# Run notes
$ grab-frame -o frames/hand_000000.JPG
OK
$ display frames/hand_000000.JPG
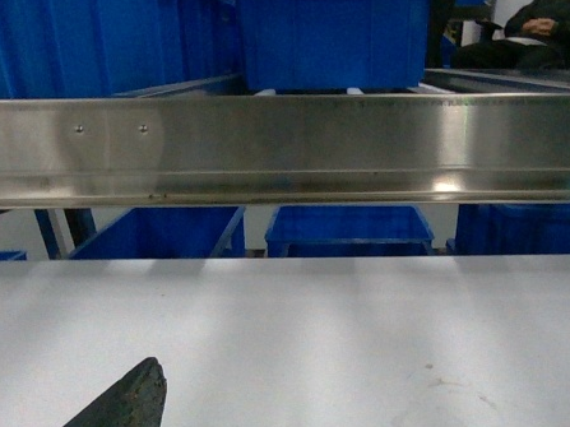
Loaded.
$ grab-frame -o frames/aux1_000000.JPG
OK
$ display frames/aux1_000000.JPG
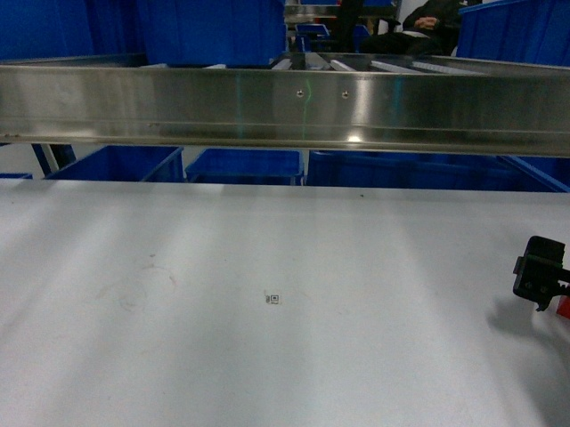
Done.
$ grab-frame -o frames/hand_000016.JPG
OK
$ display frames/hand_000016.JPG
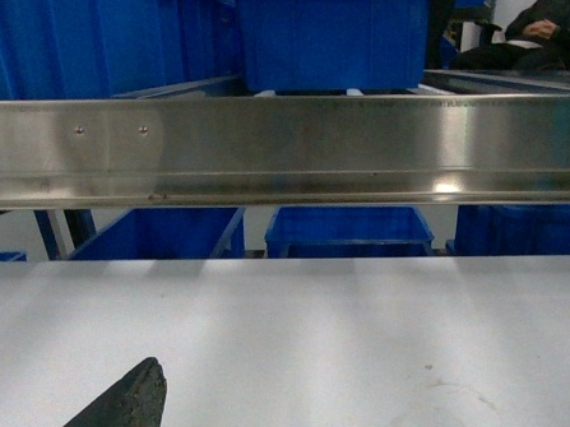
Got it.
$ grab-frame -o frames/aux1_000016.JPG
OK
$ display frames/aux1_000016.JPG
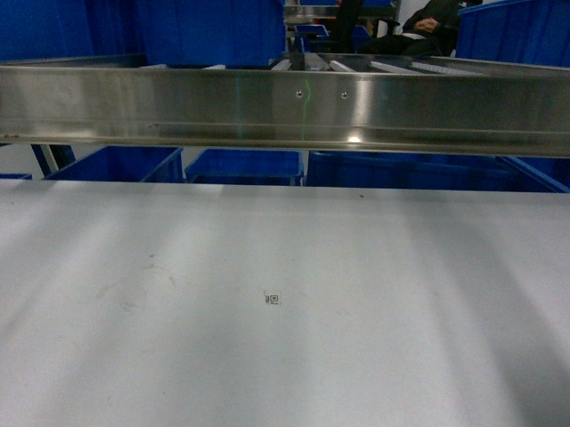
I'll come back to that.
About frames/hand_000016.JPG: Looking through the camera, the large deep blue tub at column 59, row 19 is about 521 mm away.
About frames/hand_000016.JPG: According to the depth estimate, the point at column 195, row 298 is 508 mm from the camera.
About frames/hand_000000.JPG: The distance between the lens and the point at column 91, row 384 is 407 mm.
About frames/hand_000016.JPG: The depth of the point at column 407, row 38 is 922 mm.
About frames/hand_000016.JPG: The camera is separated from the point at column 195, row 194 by 499 mm.
